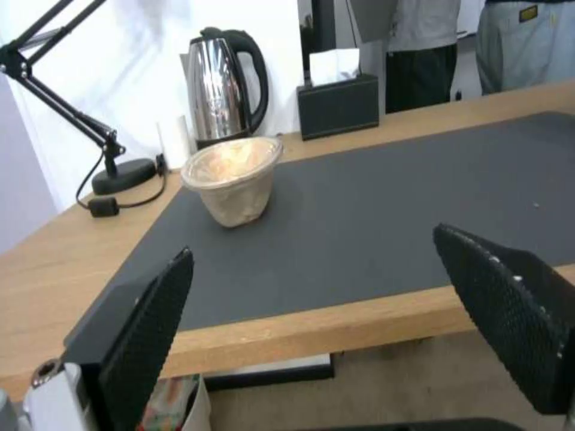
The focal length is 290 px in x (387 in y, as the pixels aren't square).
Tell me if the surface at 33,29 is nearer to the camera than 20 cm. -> no
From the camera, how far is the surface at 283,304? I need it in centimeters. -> 25.4 cm
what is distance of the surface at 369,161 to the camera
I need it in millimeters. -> 506 mm
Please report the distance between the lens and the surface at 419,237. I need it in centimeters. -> 29.3 cm
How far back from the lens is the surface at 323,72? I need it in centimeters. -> 73.5 cm
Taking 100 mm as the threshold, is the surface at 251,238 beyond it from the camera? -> yes
